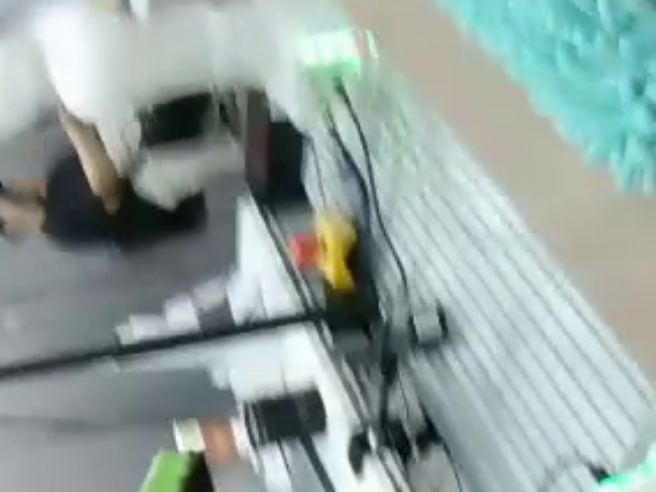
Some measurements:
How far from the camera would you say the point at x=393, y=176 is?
103.1 cm.
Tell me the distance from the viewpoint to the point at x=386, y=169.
104.7 cm.
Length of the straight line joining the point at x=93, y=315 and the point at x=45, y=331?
27.6 cm.
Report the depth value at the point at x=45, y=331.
415.8 cm.
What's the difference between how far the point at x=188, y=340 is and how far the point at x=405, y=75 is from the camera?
16.8 cm.
